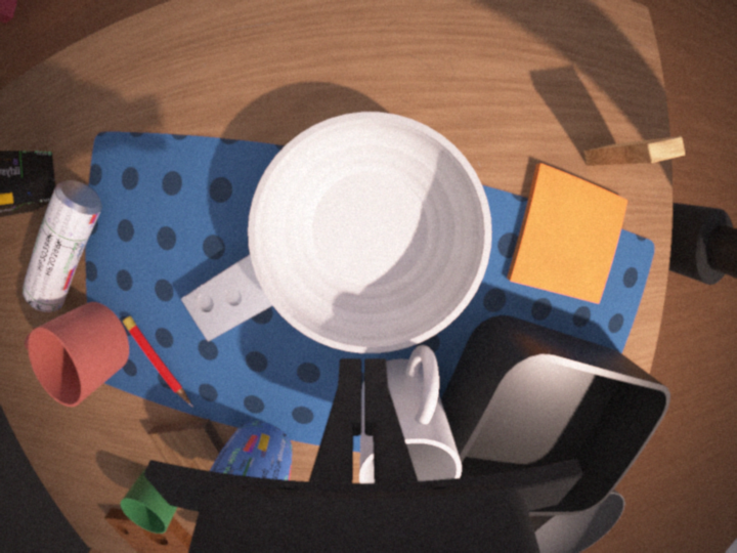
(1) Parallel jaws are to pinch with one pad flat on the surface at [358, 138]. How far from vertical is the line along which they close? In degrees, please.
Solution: about 52°
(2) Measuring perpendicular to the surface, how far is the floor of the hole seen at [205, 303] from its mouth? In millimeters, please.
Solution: about 5 millimetres
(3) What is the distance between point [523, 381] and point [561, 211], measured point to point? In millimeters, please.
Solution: about 163 millimetres
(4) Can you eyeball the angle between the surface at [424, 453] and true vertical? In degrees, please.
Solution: about 0°
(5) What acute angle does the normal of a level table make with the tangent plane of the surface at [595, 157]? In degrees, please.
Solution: about 0°
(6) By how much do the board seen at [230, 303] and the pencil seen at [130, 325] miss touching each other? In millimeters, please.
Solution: about 72 millimetres
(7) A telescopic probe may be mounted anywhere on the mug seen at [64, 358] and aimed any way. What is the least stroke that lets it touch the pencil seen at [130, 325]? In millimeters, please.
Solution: about 10 millimetres
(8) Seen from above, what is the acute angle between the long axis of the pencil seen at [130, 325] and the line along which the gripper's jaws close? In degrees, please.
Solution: about 57°
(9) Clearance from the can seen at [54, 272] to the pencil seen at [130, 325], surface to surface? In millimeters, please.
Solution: about 75 millimetres
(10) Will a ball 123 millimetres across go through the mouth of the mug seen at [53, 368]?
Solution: no
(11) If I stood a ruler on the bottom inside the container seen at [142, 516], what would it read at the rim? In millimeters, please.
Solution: about 52 millimetres
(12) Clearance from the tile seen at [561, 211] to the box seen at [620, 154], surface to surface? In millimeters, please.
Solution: about 16 millimetres
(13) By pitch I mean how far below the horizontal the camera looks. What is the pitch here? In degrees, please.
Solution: about 76°
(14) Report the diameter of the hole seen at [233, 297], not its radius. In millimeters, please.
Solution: about 16 millimetres
